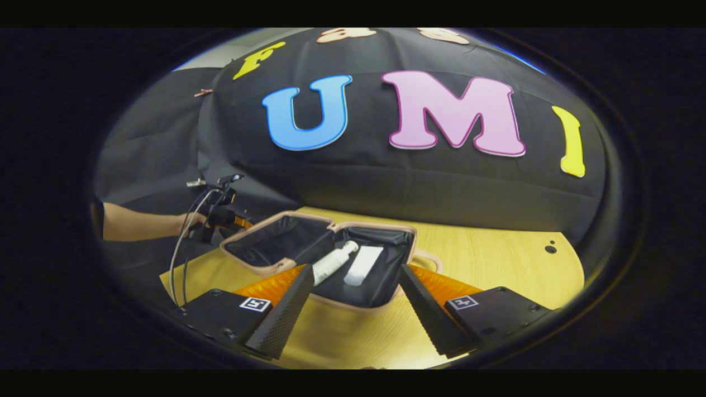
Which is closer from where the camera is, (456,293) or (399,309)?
(456,293)

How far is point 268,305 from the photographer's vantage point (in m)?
0.063

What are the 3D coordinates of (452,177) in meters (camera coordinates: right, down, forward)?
(0.272, -0.070, 0.400)

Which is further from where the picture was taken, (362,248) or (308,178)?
(308,178)

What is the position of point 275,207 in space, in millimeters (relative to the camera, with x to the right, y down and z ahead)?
(-335, 38, 678)

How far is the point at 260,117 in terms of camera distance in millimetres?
452

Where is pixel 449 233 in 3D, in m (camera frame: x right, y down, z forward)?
(0.310, 0.119, 0.466)

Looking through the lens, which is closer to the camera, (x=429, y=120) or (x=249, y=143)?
(x=429, y=120)

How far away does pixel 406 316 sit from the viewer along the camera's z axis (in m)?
0.223

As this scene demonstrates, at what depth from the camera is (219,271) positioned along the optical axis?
0.343 meters

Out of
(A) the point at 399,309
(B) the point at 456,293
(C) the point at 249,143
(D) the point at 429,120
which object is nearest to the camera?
(B) the point at 456,293

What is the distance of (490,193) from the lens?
0.368 m

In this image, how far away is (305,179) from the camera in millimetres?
572

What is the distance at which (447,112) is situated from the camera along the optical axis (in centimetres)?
31.2

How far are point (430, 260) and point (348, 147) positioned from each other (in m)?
0.393

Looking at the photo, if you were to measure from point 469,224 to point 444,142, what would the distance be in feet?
1.037

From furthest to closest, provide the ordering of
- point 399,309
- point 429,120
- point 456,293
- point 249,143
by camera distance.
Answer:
1. point 249,143
2. point 429,120
3. point 399,309
4. point 456,293

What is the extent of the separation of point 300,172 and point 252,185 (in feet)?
0.758

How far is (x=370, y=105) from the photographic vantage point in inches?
14.67

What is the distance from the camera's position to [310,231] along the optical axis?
474mm

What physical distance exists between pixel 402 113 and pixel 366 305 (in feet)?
1.630

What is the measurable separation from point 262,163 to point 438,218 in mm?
664

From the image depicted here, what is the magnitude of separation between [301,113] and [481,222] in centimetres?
68.8
